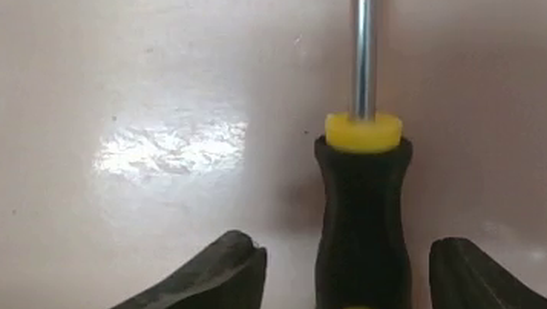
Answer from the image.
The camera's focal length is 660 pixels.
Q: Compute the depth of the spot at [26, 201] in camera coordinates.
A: ~17.1 centimetres
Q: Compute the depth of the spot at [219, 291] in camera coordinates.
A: ~10.9 centimetres
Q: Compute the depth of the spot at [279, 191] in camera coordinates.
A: ~16.2 centimetres
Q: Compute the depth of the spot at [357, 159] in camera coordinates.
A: ~13.4 centimetres
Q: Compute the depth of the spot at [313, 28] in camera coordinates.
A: ~14.7 centimetres
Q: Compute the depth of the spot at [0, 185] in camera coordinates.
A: ~17.1 centimetres
